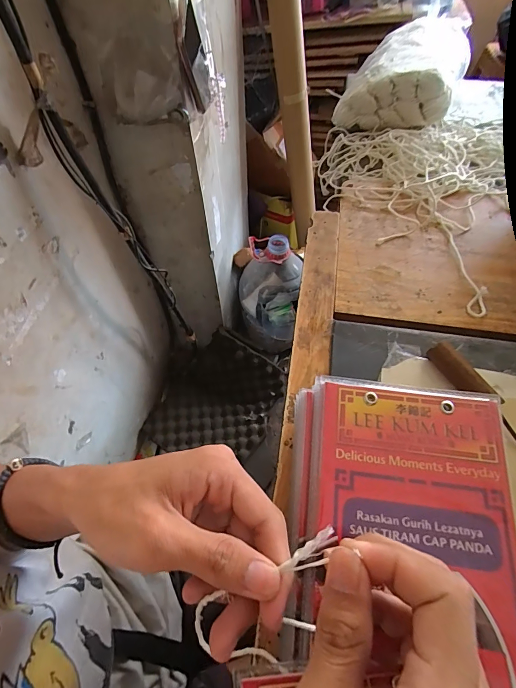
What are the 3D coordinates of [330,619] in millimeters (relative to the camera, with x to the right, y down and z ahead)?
(27, 105, 136)

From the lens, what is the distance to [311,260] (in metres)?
0.388

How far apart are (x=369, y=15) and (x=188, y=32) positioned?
3.383 ft

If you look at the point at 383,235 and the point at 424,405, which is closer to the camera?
the point at 424,405

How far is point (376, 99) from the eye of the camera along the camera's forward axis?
0.515m

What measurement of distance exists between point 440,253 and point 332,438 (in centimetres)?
28.7

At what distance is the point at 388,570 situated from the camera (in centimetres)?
14.0

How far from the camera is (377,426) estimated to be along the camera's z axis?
0.722 ft

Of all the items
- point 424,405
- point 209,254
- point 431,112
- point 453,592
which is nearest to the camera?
point 453,592

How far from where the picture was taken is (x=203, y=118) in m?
0.701

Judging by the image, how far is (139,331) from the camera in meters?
1.008

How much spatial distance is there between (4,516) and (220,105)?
2.545 ft

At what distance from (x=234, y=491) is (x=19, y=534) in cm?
16.6

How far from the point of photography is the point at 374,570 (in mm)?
142

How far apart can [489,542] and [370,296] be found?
23.2 centimetres

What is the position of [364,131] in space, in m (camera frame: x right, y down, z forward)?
(0.164, -0.329, 0.548)

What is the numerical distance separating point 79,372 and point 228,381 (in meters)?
0.520

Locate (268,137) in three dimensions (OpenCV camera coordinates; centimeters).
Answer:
(3.3, -68.1, 116.7)

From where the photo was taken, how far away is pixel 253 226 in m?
1.399

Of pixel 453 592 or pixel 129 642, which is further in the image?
pixel 129 642

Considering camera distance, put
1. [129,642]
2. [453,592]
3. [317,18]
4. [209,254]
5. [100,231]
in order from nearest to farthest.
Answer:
[453,592] → [129,642] → [100,231] → [209,254] → [317,18]

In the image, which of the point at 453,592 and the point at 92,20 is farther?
the point at 92,20

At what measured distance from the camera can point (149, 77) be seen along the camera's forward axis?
57.2 centimetres
